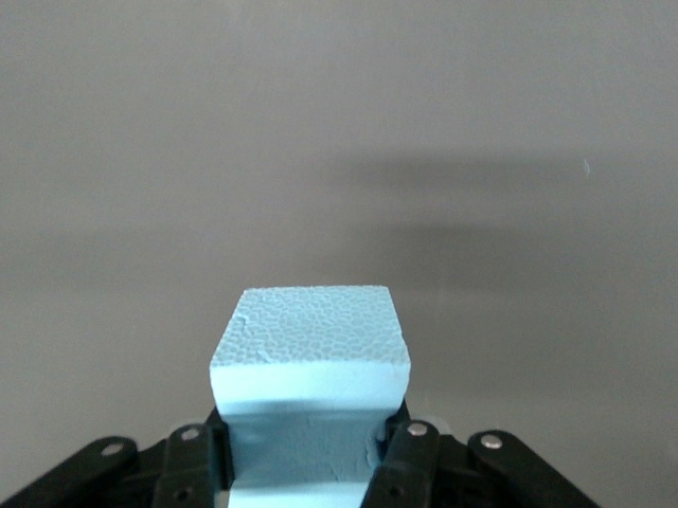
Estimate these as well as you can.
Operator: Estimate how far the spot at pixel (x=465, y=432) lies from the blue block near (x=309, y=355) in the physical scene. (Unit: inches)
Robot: 20.8
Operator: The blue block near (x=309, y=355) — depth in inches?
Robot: 4.5
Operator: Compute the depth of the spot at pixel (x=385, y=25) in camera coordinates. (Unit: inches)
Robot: 14.2
